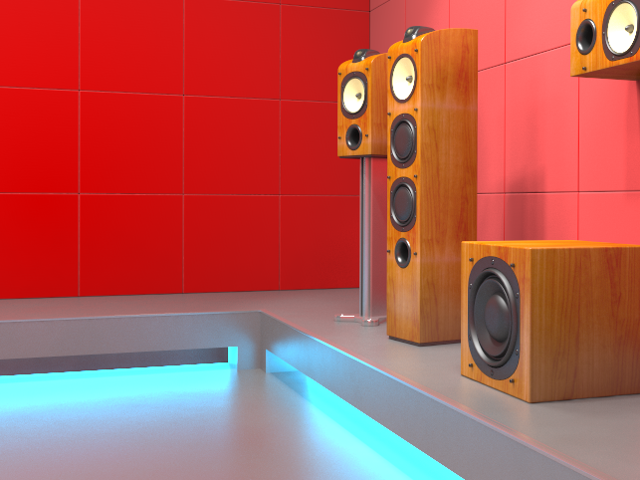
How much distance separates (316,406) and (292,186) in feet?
5.84

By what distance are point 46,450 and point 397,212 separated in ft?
4.23

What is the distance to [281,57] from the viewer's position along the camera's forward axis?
4.61 meters

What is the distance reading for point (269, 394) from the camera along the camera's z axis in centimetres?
331

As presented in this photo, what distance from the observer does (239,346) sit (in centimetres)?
379

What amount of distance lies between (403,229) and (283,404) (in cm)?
77

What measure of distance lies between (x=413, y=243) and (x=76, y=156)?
7.01 feet

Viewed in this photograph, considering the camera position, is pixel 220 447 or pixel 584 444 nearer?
pixel 584 444

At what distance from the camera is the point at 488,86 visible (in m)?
3.47

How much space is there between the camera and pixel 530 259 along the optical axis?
202 centimetres

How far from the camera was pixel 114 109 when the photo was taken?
4380 mm

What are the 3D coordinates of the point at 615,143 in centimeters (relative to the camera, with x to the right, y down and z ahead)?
(92, -30, 268)

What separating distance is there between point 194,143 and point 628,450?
3.23 metres

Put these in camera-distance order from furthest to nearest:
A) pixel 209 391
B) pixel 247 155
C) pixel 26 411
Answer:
pixel 247 155
pixel 209 391
pixel 26 411

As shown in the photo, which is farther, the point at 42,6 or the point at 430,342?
the point at 42,6

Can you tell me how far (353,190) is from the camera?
476 centimetres

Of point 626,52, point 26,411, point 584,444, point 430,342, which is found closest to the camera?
point 584,444

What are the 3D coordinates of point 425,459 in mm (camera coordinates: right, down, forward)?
(294, 609, 2464)

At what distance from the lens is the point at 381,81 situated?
10.9 feet

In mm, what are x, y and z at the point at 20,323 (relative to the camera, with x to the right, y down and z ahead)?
(-1165, 322, 3533)

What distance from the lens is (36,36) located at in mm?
4258

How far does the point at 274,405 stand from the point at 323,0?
242cm
